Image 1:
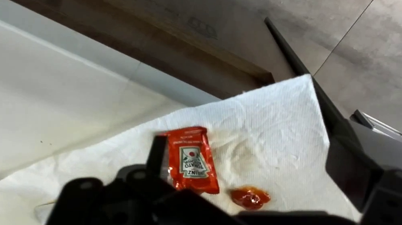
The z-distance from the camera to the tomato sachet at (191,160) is 235 millimetres.
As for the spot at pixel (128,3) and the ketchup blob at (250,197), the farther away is the spot at pixel (128,3).
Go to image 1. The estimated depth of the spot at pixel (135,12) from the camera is 430 millimetres.
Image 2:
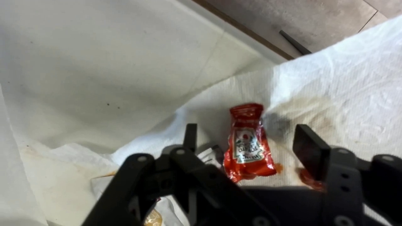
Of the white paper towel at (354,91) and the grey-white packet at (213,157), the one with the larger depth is the grey-white packet.
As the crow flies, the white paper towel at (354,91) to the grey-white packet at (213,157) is 109 millimetres.
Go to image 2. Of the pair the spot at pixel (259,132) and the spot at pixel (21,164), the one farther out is the spot at pixel (21,164).
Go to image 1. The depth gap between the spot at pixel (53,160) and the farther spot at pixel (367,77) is 836 millimetres.
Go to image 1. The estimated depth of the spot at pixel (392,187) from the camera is 106 millimetres.
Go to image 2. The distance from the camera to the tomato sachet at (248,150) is 163 millimetres.
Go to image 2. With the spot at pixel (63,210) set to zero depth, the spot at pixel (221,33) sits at -95 millimetres.
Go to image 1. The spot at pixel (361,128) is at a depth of 392 millimetres.
